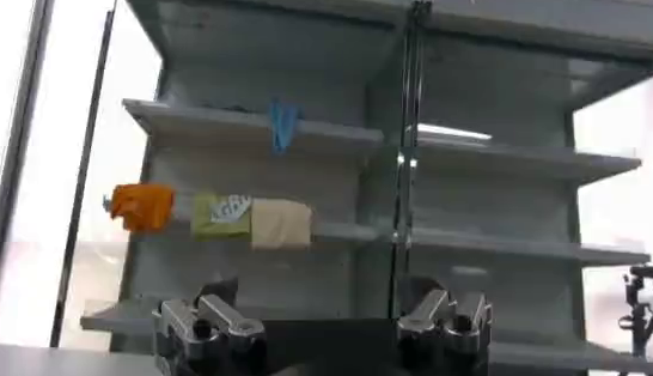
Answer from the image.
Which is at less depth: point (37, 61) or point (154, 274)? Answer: point (154, 274)
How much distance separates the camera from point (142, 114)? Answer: approx. 1.35 meters
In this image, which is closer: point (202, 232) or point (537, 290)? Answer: point (202, 232)
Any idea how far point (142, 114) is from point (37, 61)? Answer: approx. 1.00 meters
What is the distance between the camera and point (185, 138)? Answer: approx. 1.58 meters
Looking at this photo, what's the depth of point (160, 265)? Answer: approx. 1.57 meters
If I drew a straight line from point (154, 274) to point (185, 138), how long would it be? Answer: approx. 0.56 meters
